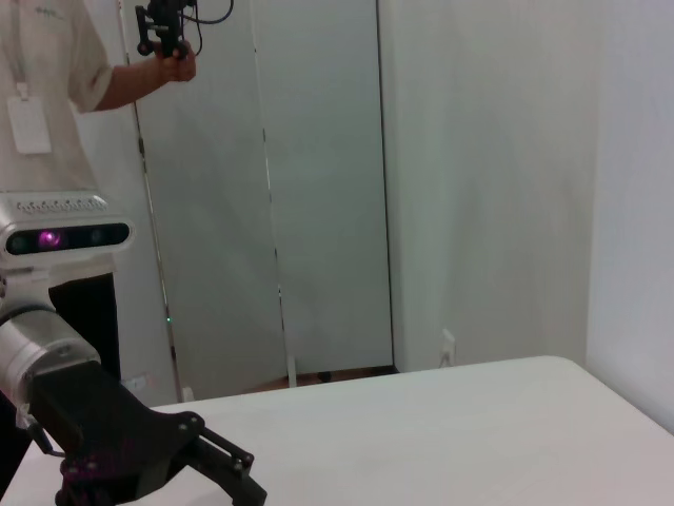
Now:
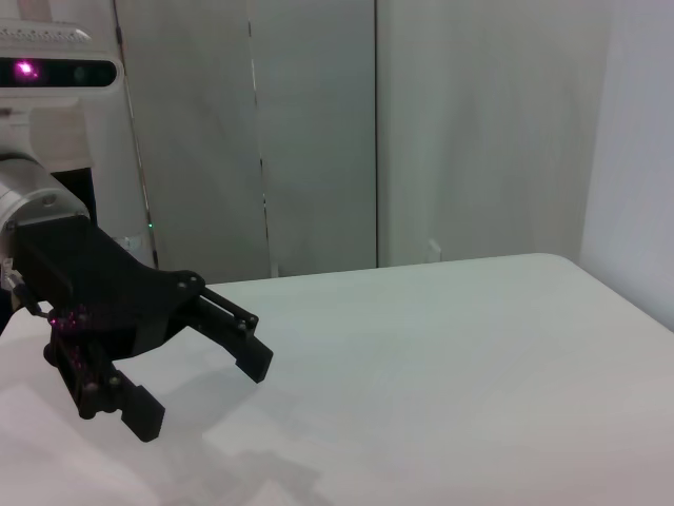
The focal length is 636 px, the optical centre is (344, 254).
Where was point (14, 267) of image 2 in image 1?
[29, 411]
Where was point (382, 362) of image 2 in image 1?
[388, 478]
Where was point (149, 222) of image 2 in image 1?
[167, 317]
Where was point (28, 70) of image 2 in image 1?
[51, 237]
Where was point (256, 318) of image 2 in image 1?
[252, 457]
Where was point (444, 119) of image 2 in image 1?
[451, 214]
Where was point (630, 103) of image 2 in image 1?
[618, 214]
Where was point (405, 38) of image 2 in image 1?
[411, 137]
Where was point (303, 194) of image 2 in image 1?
[318, 285]
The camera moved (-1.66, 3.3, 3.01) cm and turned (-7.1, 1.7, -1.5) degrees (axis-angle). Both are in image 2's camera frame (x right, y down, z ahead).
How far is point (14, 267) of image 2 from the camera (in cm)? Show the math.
Same point in image 1: (29, 411)
Lens distortion: small
Corrected for the turn = (29, 411) rotated by (7.1, -1.7, 1.5) degrees = (9, 323)
Parallax in y = 323 - 267 = 56 px
Pixels from centre = 323 - 254 = 69 px
Depth = (focal length × move down - pixels from centre × move ahead) / parallax = (636 × 3.3 - 69 × 3.01) / 56 = (2098.8 - 207.69) / 56 = 1891.11 / 56 = 33.8 cm
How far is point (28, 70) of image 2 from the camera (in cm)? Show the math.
Same point in image 1: (51, 237)
Lens distortion: small
Corrected for the turn = (51, 237) rotated by (7.1, -1.7, 1.5) degrees = (26, 148)
Parallax in y = 148 - 70 = 78 px
Pixels from centre = 148 - 254 = -106 px
Depth = (focal length × move down - pixels from centre × move ahead) / parallax = (636 × 3.3 - (-106) × 3.01) / 78 = (2098.8 - (-319.06)) / 78 = 2417.86 / 78 = 31.0 cm
